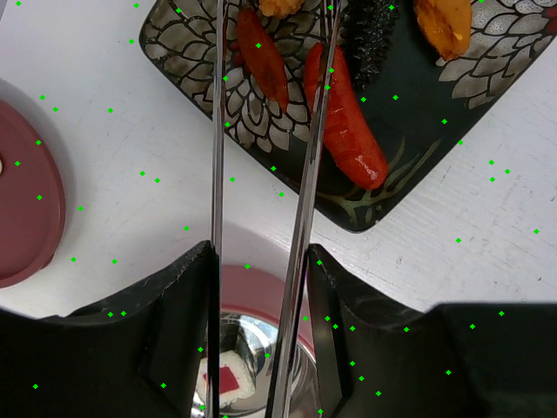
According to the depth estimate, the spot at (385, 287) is 26.4cm from the camera.
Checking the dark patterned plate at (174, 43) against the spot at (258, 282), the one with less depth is the dark patterned plate at (174, 43).
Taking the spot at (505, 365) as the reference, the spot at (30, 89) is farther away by 20.1cm.
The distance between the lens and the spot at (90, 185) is 24.5cm.
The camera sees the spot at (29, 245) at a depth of 24.5cm.
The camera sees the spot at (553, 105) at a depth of 23.6cm.
